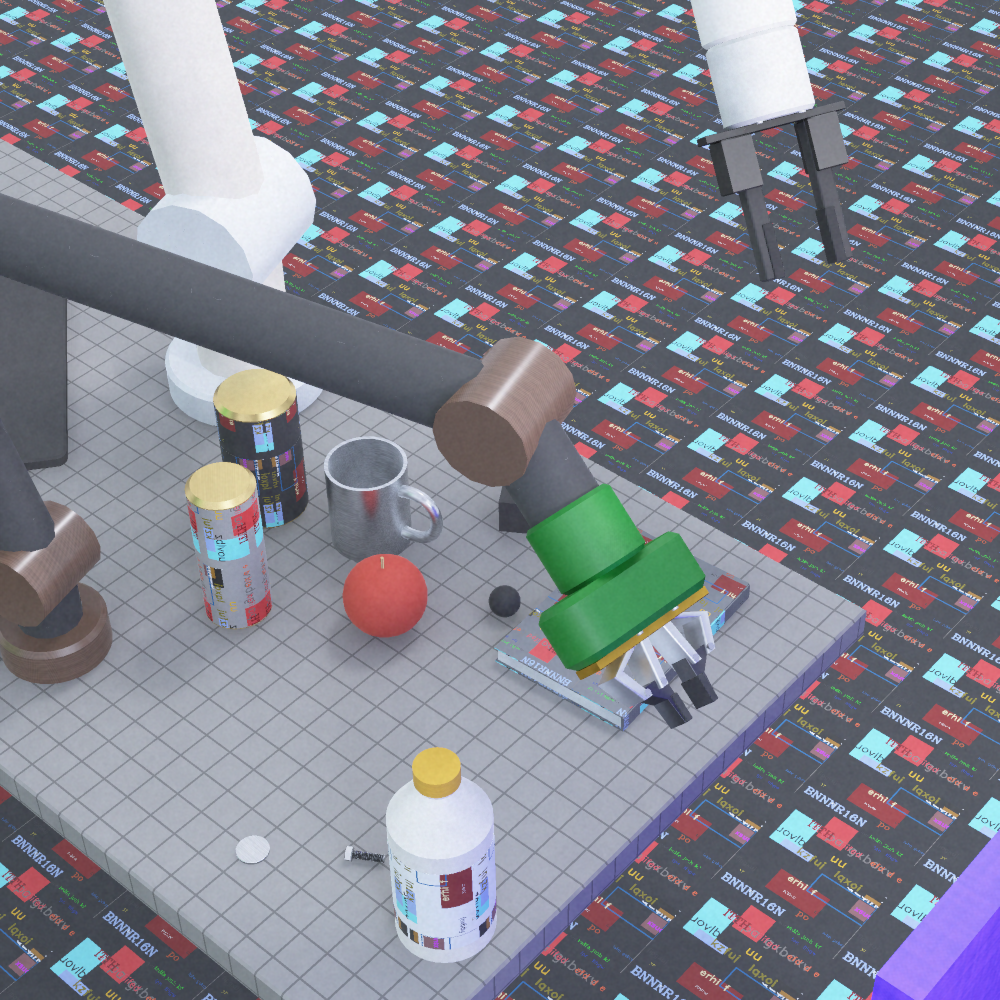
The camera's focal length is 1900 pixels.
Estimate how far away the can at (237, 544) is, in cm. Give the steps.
True span ≈ 5.2 cm
Edges: (195, 551), (263, 540)
Apparent span = √((263 − 195)² + (551 − 540)²) = 69 px
Distance = focal length × true span ÷ apparent span = 1900 × 5.2 ÷ 69 = 143.2 cm
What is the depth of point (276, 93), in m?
3.318
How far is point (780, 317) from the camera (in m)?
2.809
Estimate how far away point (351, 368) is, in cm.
116.7
